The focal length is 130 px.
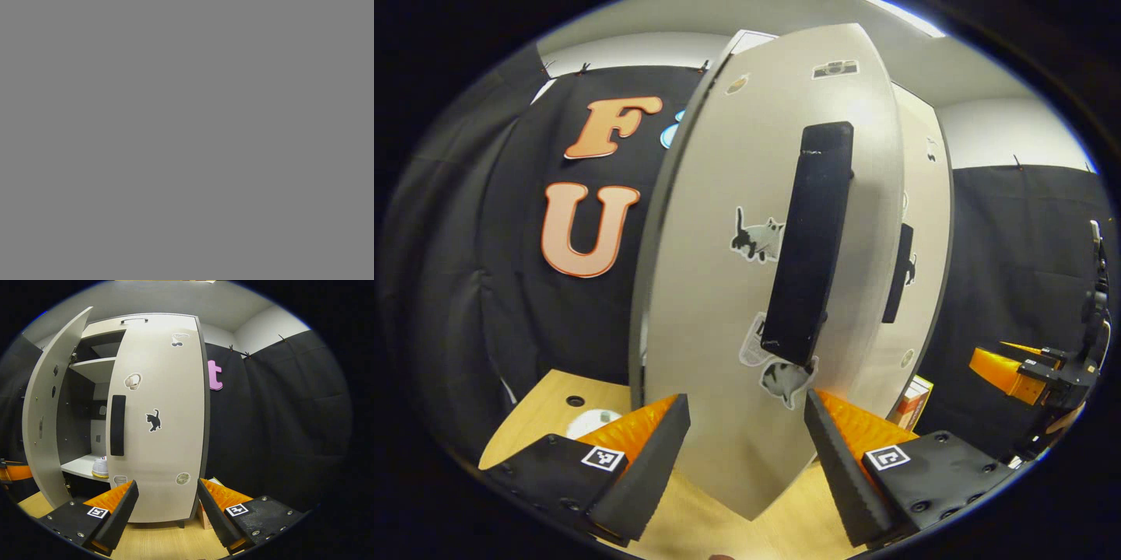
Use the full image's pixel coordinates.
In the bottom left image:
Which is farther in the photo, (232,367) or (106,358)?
(232,367)

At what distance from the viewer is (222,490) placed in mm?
106

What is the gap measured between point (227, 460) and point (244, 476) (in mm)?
259

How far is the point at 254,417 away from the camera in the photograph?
2.946 feet

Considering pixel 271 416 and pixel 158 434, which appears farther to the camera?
pixel 271 416

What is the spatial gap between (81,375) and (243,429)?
42.23 inches

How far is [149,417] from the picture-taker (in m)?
0.267

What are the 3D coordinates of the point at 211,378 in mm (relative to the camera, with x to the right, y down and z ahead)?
(194, -350, 866)

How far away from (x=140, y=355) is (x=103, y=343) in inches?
13.85

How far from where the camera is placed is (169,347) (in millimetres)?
299

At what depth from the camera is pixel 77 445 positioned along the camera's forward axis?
37.4 centimetres

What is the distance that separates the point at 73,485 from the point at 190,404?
23.43 inches

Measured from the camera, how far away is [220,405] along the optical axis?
2.834 feet

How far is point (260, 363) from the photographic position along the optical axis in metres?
0.831

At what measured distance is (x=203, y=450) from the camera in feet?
1.038

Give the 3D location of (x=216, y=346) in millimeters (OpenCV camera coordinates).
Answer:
(306, -765, 927)
